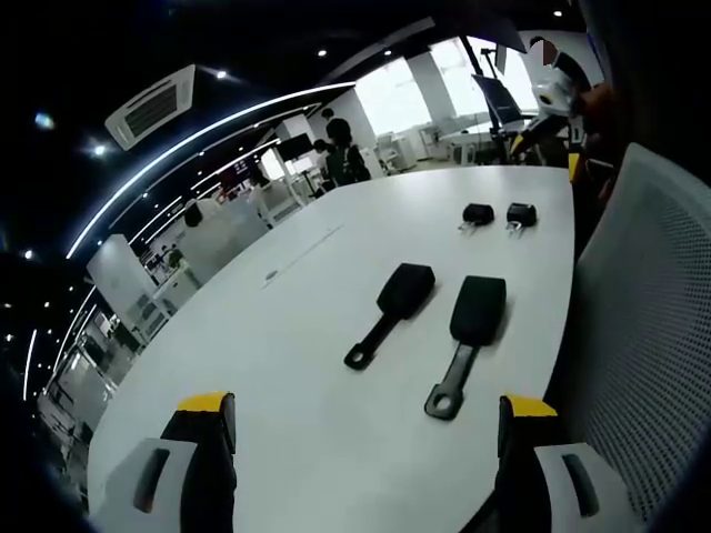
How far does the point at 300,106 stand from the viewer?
433.1 cm

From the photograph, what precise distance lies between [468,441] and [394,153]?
4.586 metres

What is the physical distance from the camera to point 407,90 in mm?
3353

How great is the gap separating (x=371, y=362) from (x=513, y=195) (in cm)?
45.4

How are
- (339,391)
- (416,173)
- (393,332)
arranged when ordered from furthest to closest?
(416,173)
(393,332)
(339,391)

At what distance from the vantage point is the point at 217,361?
375mm

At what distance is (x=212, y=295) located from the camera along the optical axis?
70.4 centimetres

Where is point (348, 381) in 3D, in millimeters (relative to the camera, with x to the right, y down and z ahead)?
(-20, 106, 242)

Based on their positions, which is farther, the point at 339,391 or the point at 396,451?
the point at 339,391

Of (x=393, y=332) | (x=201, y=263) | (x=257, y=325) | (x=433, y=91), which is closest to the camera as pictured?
(x=393, y=332)

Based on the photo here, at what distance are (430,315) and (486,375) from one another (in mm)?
103

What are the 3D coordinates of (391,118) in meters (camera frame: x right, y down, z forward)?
(0.511, -3.450, 3.986)

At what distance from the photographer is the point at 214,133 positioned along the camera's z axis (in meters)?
3.429

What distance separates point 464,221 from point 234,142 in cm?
637.2

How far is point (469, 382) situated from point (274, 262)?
0.618 m

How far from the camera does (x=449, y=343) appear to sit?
0.752 feet

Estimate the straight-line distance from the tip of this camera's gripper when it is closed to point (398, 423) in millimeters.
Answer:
98

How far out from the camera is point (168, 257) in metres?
2.619

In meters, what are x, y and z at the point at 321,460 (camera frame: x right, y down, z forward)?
(-0.043, 0.167, 0.175)

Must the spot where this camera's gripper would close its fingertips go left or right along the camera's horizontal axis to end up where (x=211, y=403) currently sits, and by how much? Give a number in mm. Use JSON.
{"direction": "left", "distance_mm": 73}

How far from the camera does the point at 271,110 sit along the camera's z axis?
12.804 ft

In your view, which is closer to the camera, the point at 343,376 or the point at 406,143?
the point at 343,376

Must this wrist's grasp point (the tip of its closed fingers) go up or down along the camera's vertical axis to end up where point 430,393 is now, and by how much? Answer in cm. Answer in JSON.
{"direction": "down", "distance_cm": 4.0}

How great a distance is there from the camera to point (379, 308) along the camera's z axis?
0.295 m

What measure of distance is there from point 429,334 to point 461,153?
2323 mm

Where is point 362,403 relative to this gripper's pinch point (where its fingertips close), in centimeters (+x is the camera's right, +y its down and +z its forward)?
(-0.8, 6.1, 9.9)

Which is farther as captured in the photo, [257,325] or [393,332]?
[257,325]
